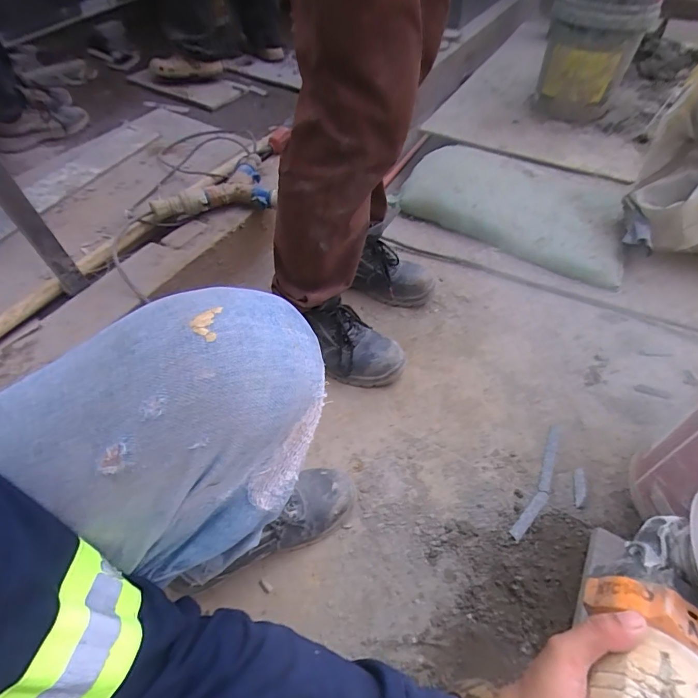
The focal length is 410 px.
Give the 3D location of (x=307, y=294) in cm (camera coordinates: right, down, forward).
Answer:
(-7.0, -9.1, 68.8)

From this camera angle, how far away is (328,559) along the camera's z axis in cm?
60.3

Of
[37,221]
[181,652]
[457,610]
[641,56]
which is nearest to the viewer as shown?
[181,652]

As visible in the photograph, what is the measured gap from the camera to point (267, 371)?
20.2cm

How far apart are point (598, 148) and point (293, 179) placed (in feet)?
3.92

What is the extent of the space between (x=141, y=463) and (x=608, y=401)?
817 millimetres

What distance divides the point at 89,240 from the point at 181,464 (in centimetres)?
92.2

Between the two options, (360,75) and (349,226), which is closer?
(360,75)

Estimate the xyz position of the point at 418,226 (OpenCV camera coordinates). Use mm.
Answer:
(182, -323, 1071)

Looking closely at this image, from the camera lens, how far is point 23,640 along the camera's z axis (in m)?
0.17

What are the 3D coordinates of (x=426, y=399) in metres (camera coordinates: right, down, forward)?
(0.147, 0.095, 0.770)

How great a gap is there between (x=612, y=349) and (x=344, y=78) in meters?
0.73

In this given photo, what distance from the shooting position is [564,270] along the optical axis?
0.95m

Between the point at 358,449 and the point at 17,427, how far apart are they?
0.56m

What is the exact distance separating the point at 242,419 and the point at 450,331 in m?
0.72

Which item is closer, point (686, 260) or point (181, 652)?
point (181, 652)

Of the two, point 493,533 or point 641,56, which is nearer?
point 493,533

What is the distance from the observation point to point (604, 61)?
48.81 inches

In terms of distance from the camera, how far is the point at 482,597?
1.845 ft

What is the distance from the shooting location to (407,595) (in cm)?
57.3

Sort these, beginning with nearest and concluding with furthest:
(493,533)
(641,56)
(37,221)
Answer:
(493,533) < (37,221) < (641,56)

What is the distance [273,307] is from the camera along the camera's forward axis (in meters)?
0.23

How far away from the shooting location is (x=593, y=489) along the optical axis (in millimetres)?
664
